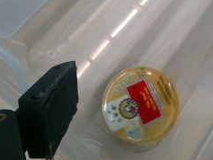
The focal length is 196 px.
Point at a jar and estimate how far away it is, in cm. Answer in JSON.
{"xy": [140, 106], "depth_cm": 17.7}
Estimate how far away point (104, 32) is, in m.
0.225
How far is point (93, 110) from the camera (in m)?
0.202
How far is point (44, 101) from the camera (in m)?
0.067
